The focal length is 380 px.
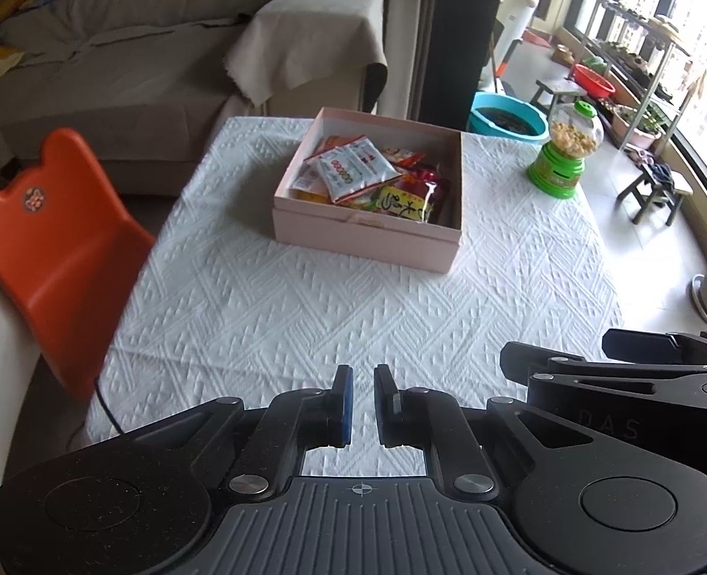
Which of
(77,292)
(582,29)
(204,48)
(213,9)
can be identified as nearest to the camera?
(77,292)

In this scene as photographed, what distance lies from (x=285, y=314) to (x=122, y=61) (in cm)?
117.9

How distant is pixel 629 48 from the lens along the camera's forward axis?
158.7 centimetres

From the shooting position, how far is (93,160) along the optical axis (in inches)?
23.46

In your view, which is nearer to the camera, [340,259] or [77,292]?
[340,259]

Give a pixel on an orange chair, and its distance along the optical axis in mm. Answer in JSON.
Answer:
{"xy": [53, 250], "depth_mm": 599}

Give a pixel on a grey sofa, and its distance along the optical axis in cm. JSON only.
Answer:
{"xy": [104, 62], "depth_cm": 94.2}

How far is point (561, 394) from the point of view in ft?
0.357

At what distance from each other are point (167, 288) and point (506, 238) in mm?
405

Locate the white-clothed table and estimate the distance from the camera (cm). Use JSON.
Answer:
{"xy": [258, 312], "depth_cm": 37.7}

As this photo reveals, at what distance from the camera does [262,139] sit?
1.764 ft

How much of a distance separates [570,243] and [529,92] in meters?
1.978

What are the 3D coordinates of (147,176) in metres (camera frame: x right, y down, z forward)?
(-0.629, -0.334, 1.013)

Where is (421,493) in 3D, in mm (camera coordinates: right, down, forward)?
(12, 36, 59)

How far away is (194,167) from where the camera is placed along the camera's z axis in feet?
3.175

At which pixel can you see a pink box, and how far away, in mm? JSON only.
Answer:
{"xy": [360, 235], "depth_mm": 396}

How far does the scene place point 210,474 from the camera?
68 millimetres

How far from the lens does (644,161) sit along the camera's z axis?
155.0cm

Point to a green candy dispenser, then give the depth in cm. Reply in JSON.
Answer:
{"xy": [566, 151], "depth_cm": 45.3}

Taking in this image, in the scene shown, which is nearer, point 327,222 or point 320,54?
point 327,222

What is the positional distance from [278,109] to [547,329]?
29.74 inches

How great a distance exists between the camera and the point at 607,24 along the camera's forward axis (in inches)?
78.13
